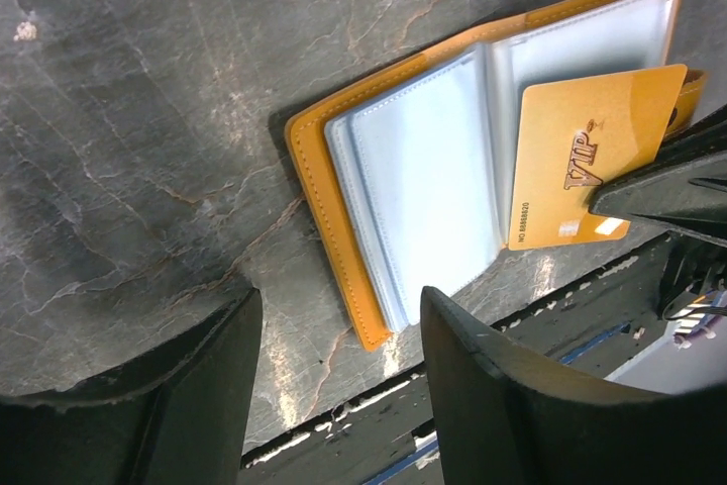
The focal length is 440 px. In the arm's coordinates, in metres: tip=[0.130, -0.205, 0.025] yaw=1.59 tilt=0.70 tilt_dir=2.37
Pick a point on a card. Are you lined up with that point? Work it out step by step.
Card: at (595, 118)
Spot straight below the gripper: (314, 277)
Offset right in the picture ≈ 0.102 m
Offset up in the picture ≈ 0.054 m
Picture right, in the arm's axes = (cos(yaw), sin(yaw)) = (cos(1.59), sin(1.59)) = (-0.019, 1.000)
Picture up, in the arm's axes = (-sin(yaw), cos(yaw)) = (-1.000, -0.019)
Move = offset right * picture right + offset up * picture up = 0.102 * (-0.019, 1.000) + 0.054 * (-1.000, -0.019) = (-0.056, 0.101) m
New position = tip + move = (0.130, -0.205) + (-0.056, 0.101) = (0.074, -0.104) m
Length of the move = sqrt((-0.056)^2 + 0.101^2) = 0.115 m
Lined up (within 0.02 m)? 0.115 >= 0.02, so no
